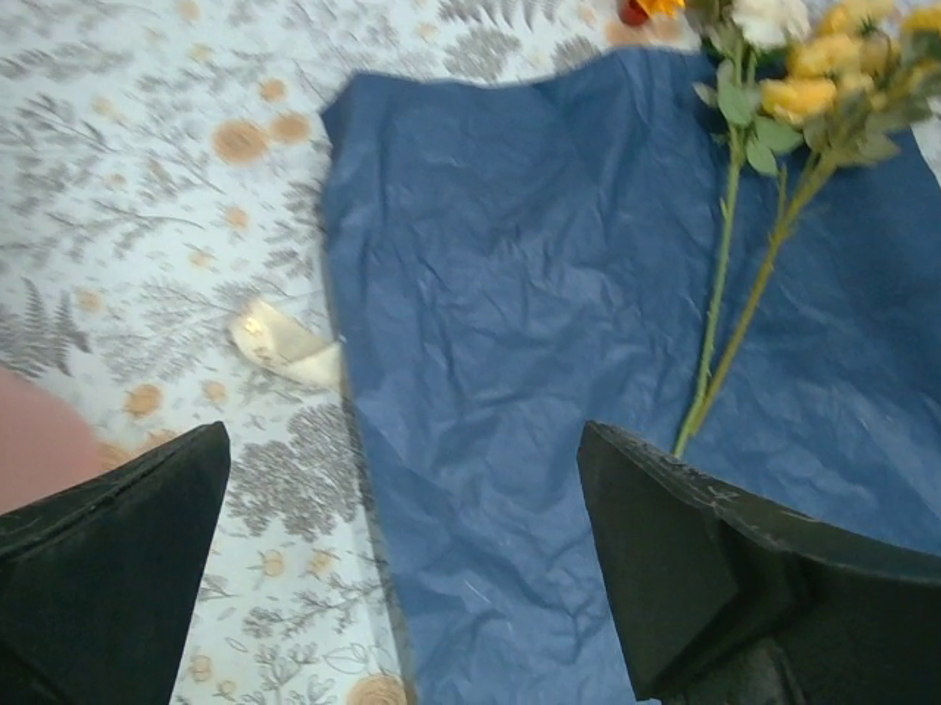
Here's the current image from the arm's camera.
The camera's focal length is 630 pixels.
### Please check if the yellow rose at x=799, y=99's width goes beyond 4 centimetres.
Yes

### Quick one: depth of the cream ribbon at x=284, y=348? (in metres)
0.425 metres

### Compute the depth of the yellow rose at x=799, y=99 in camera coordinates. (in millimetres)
521 millimetres

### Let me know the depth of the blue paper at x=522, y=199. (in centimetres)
48.5 centimetres

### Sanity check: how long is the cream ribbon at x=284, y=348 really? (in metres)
0.080 metres

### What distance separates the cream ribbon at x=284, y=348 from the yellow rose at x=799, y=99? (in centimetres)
46.9 centimetres

